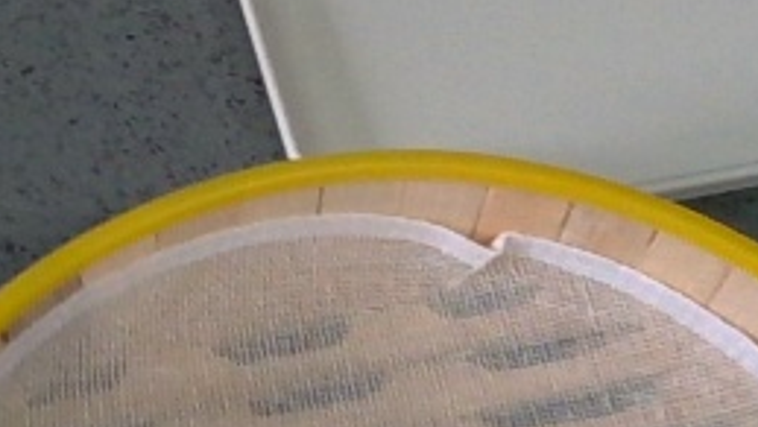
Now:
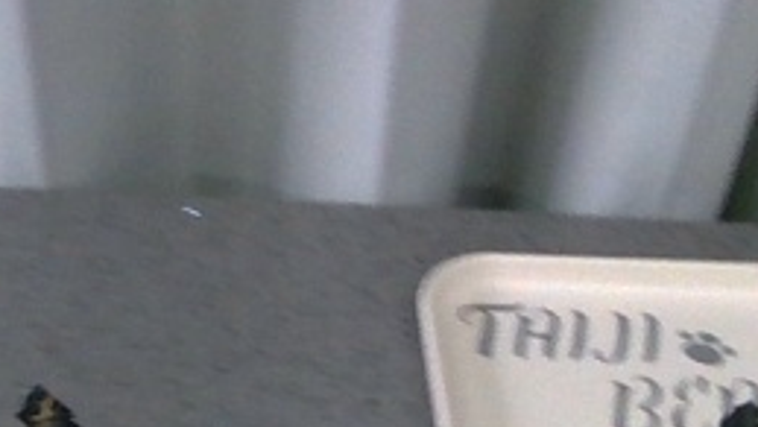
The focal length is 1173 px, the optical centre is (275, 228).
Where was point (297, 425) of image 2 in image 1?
out of view
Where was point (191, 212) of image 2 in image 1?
out of view
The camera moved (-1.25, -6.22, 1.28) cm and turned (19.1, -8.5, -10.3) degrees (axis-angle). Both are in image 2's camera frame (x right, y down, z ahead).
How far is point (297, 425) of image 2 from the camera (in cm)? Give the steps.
Same point in image 1: out of view, so can't triangulate
Depth by eye ~ 40.9 cm
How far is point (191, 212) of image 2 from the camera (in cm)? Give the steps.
Same point in image 1: out of view, so can't triangulate
Depth by eye ~ 50.4 cm
